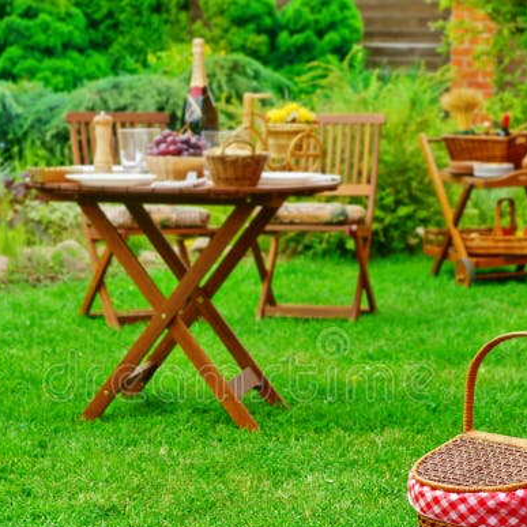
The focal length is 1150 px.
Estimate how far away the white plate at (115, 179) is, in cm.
447.3
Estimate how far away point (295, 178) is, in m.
4.809
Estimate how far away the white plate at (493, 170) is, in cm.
759.0
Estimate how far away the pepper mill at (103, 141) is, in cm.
484.8
